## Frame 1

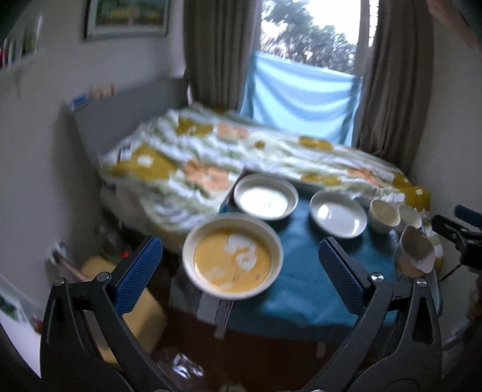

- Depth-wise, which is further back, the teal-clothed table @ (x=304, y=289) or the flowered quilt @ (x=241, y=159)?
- It's the flowered quilt.
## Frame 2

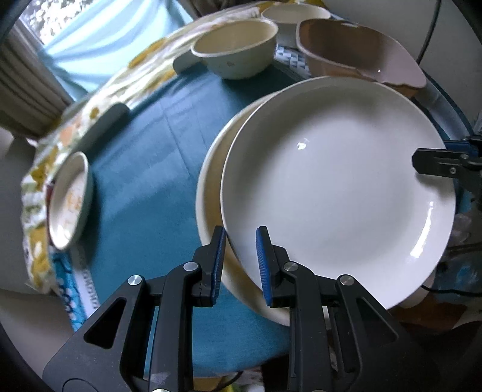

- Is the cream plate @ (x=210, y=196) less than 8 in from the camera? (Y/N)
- Y
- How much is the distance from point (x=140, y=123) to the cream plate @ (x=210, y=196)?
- I'd say 8 in.
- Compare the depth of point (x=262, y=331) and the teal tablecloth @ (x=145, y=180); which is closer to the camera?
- Point (x=262, y=331).
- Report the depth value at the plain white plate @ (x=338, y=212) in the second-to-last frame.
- I'd estimate 20 in.
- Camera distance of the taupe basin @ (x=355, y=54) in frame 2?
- Close to 7 in.
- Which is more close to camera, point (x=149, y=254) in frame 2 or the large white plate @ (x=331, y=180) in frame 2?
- It looks like the large white plate @ (x=331, y=180) in frame 2 is nearer.
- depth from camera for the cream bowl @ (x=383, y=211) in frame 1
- It's 18 in away.
